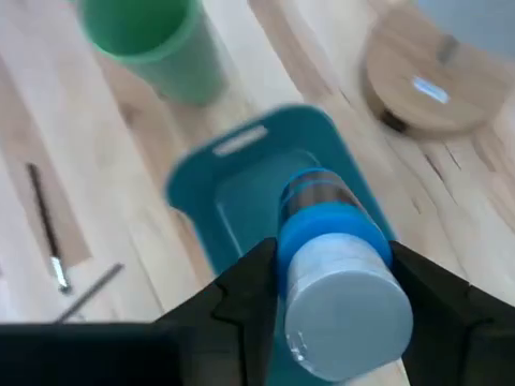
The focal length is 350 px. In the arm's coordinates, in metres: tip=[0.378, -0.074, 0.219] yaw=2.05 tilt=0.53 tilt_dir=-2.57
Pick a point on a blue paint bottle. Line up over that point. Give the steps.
Blue paint bottle: at (329, 272)
Where the gripper would land: (333, 253)
Gap right in the picture ≈ -0.003 m
Gap up in the picture ≈ -0.003 m
Picture right, in the arm's axes = (cos(yaw), sin(yaw)) = (cos(2.05), sin(2.05)) = (-0.461, 0.887)
Picture up, in the arm's axes = (-sin(yaw), cos(yaw)) = (-0.887, -0.461)
Move = gap right × picture right + gap up × picture up = -0.003 × (-0.461, 0.887) + (-0.003) × (-0.887, -0.461) = (0.004, -0.001) m
Target = tip + move = (0.378, -0.074) + (0.004, -0.001) = (0.382, -0.075) m
Distance to move = √(0.004² + (-0.001)²) = 0.004 m
Already lined up (within 0.02 m)? 0.004 < 0.02, so yes
